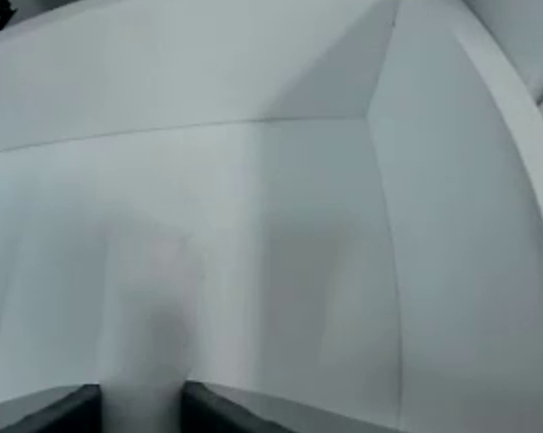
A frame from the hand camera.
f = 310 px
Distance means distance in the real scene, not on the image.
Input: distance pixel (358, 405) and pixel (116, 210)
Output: About 5.2 inches.
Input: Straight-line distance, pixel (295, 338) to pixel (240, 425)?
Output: About 1.9 inches.
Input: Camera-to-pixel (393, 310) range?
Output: About 4.8 inches.
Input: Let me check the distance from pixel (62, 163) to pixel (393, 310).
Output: About 6.9 inches.
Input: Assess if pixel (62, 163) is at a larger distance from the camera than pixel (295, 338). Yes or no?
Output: Yes.
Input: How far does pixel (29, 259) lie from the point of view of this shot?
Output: About 4.8 inches.
